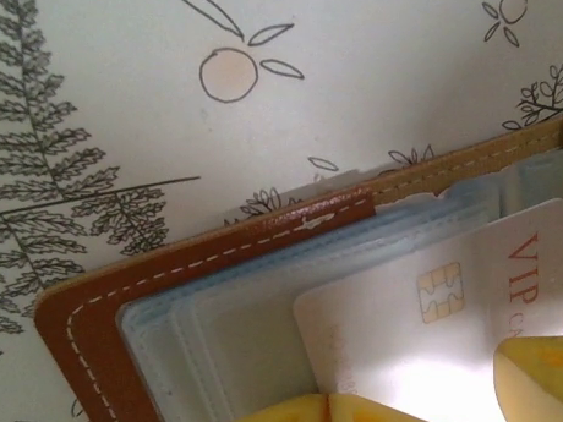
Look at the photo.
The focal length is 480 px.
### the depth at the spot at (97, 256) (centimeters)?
about 7.6 centimeters

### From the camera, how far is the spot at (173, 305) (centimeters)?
about 7.8 centimeters

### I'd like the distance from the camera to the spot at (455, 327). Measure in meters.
about 0.092 meters

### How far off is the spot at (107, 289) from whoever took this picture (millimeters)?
about 77 millimeters

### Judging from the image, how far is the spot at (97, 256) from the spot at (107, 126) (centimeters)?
about 2.0 centimeters

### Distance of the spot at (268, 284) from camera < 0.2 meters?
yes

